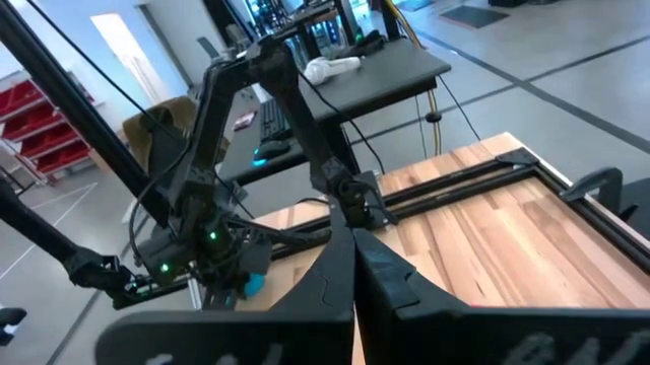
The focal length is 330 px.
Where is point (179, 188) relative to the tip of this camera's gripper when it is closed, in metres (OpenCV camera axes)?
(-0.218, -0.014, 0.366)

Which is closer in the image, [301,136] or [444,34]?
[301,136]

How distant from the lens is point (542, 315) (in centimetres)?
3.5

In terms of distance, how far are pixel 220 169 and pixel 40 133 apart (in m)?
5.505

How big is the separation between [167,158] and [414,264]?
1.796m

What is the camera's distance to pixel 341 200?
26.37 inches

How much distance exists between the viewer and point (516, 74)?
290.3 centimetres

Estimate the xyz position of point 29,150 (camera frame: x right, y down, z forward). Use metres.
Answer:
(-4.401, -0.518, 4.913)

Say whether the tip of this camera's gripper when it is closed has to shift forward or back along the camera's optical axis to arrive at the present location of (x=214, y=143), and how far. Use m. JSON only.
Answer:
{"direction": "forward", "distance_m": 0.379}

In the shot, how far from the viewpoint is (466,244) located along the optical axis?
588 millimetres

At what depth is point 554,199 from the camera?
0.596m

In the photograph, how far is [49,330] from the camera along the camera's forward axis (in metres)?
2.340

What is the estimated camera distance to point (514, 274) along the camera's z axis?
512 millimetres

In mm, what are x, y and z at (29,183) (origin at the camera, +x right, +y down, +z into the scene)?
(-4862, -32, 5427)

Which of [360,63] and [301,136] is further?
[360,63]

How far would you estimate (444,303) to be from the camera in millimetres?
60

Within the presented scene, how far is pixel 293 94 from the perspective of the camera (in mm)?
536

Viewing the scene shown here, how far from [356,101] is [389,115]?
7.525ft

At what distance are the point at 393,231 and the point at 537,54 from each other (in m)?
3.308

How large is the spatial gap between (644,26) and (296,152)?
3.503 metres

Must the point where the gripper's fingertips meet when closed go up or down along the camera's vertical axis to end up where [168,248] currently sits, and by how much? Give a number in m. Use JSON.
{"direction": "down", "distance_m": 0.078}

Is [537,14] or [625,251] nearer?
[625,251]

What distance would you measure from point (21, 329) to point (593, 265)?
3.486 m

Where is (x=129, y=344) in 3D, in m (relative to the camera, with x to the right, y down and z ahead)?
(-0.021, 0.017, 0.035)

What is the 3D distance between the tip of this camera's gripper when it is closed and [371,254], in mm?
25

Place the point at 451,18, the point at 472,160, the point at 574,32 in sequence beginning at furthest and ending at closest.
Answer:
the point at 451,18, the point at 574,32, the point at 472,160

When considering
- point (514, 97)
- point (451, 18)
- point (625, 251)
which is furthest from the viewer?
point (451, 18)
